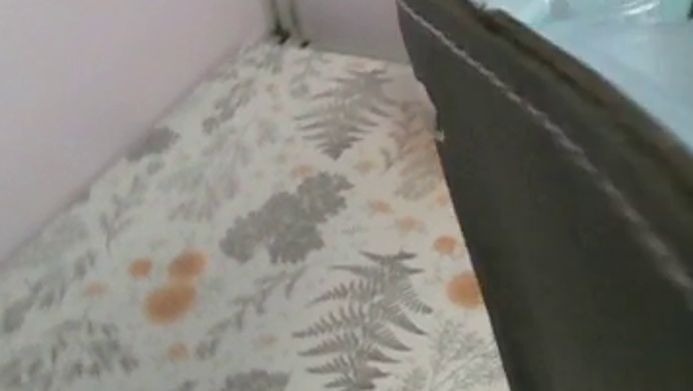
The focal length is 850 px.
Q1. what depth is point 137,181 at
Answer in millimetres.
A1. 842 mm

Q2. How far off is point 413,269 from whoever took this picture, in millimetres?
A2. 690 mm

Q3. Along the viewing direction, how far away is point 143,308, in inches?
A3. 28.0 in

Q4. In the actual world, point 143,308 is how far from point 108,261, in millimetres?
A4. 72 mm

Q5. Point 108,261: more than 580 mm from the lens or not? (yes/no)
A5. yes

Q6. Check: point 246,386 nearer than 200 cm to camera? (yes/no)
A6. yes

